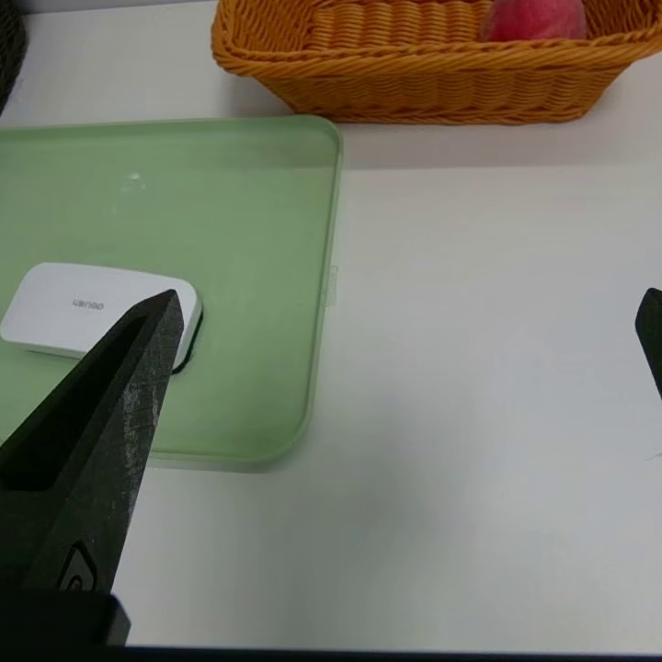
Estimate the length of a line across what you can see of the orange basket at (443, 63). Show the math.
Actual size ~ 25.6 cm
Opposite edges: (217, 62), (633, 62)
Apparent size = 633 - 217 = 416 px
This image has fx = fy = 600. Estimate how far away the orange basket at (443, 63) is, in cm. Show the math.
Depth = focal length * actual size / apparent size = 600 * 25.6 / 416 = 36.9 cm
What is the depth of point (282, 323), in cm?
38.9
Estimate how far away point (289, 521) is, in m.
0.335
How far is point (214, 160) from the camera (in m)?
0.459
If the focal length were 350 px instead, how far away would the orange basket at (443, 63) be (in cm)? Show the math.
Depth = focal length * actual size / apparent size = 350 * 25.6 / 416 = 21.5 cm
